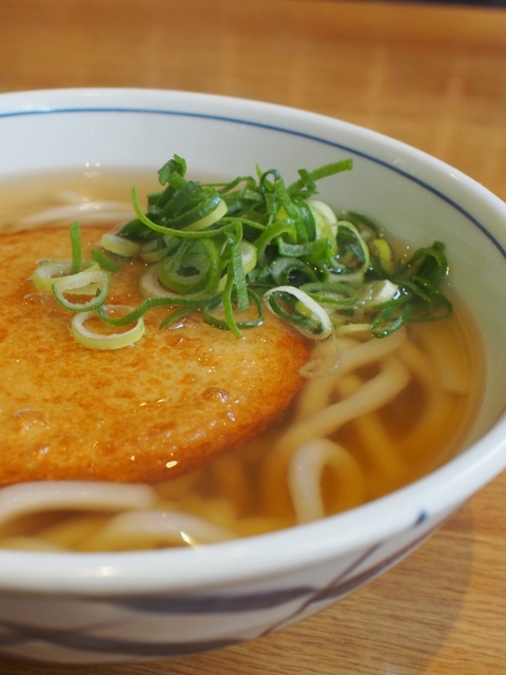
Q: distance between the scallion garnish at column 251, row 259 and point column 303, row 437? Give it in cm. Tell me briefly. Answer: Close to 4.1 centimeters.
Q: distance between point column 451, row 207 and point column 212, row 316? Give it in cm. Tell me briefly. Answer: Close to 5.9 centimeters.
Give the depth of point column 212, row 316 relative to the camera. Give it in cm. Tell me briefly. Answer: Around 23.1 centimeters.
